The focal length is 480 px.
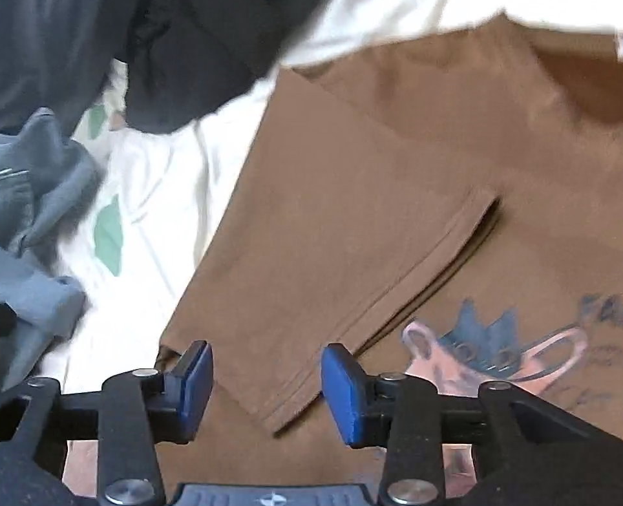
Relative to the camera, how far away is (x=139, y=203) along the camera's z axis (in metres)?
0.41

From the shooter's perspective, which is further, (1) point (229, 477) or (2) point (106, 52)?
(2) point (106, 52)

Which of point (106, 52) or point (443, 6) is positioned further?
point (106, 52)

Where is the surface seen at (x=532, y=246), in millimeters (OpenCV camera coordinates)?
(126, -3, 252)

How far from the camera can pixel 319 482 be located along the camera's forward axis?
0.25m

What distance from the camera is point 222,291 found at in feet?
1.09

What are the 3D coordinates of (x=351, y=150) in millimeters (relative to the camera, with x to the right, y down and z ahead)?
(28, -72, 333)

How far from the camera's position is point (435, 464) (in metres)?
0.07

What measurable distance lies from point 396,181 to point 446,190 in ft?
0.12

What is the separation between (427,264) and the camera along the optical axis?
27.4 centimetres

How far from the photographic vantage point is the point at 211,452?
288 millimetres

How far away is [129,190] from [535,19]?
383 millimetres

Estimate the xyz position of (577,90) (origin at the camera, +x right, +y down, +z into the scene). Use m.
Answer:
(0.178, -0.105, 0.270)

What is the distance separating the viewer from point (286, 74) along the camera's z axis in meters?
0.38

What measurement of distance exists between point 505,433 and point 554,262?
0.643ft

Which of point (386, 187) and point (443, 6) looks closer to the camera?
point (386, 187)

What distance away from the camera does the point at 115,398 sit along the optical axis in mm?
84

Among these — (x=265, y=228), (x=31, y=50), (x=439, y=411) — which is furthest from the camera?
(x=31, y=50)

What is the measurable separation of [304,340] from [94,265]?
0.23 meters

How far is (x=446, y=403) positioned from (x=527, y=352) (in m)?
0.17

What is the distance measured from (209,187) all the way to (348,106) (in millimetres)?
133

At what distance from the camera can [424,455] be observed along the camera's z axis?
0.227 feet

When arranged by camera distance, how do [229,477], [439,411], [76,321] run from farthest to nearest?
[76,321] > [229,477] > [439,411]
